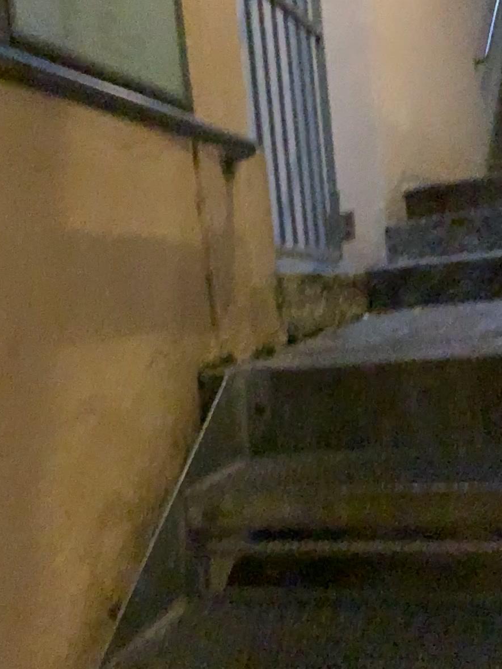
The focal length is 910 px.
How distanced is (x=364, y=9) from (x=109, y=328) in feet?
8.62

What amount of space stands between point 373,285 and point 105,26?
1704 mm

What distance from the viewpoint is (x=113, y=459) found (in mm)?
1510

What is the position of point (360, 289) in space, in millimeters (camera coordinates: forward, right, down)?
(2988, 360, -146)

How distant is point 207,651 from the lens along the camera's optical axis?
1284 mm

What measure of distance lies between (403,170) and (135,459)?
2.64 m

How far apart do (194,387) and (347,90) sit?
6.85 ft

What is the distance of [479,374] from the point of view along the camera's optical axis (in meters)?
1.76

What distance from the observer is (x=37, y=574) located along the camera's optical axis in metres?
1.26

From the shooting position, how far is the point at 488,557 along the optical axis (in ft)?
4.50

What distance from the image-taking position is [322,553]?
144cm

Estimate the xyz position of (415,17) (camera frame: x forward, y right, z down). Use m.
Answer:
(4.51, 0.81, -1.56)

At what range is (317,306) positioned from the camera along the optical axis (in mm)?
2672

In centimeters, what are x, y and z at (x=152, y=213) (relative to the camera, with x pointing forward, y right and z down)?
(174, -19, -23)

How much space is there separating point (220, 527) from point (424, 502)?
0.35 m

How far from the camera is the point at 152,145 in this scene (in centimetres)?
176

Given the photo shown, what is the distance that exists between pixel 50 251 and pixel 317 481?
0.57 metres

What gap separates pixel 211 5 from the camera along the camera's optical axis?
6.74 ft
